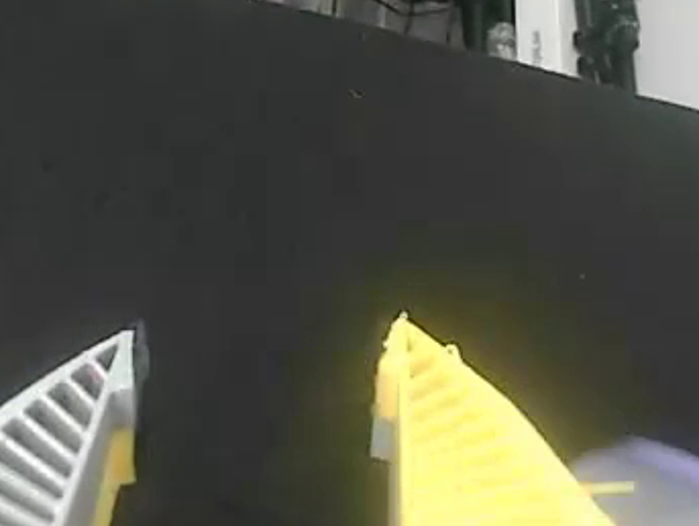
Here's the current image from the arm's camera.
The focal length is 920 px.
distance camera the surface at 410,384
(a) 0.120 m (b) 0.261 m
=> a
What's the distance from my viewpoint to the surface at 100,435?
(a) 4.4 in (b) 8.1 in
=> a
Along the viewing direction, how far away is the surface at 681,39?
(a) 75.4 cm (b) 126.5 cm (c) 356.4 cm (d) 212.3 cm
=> b
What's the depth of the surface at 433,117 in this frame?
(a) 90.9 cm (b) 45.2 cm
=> b
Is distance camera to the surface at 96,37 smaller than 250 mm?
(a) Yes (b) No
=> b
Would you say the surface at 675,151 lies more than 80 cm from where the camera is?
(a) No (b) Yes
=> a
